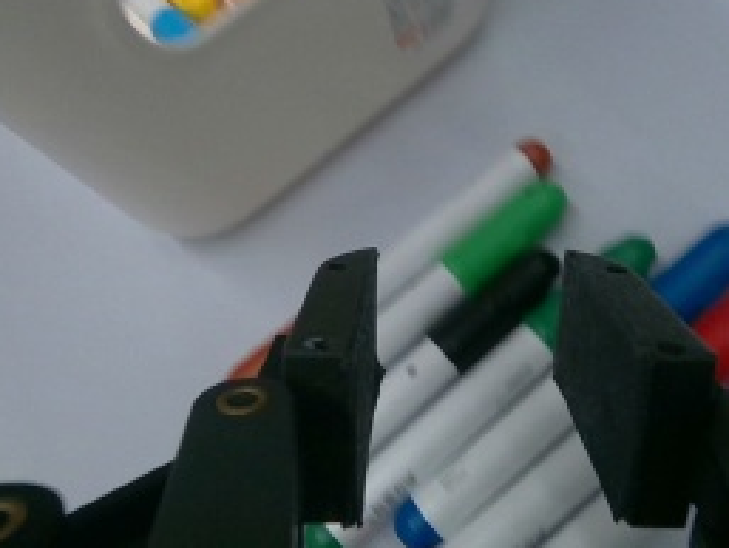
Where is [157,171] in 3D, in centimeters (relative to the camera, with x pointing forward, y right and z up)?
(18.7, -6.2, 3.1)

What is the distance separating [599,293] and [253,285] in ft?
0.507

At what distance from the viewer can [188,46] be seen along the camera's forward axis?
15.5 centimetres

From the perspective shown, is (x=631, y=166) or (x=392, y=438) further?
(x=631, y=166)

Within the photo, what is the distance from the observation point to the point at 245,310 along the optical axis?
8.65 inches

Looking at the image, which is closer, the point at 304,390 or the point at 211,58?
the point at 304,390

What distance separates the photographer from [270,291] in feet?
0.722

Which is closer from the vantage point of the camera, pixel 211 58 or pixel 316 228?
pixel 211 58

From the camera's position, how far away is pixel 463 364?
0.182 m

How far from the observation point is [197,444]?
0.065m

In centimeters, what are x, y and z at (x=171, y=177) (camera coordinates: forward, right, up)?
(19.1, -5.9, 3.0)

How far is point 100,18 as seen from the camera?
0.451 ft

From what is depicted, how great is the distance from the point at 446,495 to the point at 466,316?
5.1cm

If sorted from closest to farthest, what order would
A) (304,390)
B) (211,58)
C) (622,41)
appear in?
(304,390) < (211,58) < (622,41)

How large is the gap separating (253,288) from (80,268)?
0.074 meters

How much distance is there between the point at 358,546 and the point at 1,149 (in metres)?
0.233

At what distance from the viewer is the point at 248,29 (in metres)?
0.162

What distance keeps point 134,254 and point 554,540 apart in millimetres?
178

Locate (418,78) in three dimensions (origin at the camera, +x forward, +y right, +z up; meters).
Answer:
(0.227, 0.020, 0.073)

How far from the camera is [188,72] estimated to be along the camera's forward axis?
162mm

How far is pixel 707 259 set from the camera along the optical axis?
171 millimetres

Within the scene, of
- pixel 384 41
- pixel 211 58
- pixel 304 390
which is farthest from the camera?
pixel 384 41
